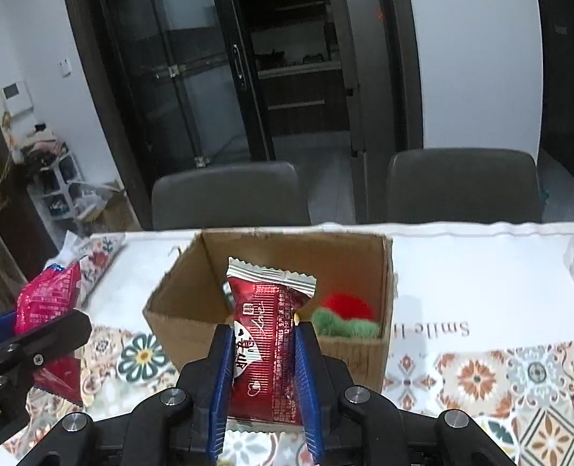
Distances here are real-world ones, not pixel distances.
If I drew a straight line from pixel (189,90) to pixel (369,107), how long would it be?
Approx. 88 centimetres.
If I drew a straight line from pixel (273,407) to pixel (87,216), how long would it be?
Approx. 186 centimetres.
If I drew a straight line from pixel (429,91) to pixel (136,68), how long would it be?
Approx. 140 centimetres.
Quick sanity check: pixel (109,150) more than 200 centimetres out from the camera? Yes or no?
No.
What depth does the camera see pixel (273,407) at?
Approx. 10 centimetres.
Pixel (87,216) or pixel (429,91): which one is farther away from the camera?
Pixel (87,216).
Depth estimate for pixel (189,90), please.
Approx. 147 centimetres.
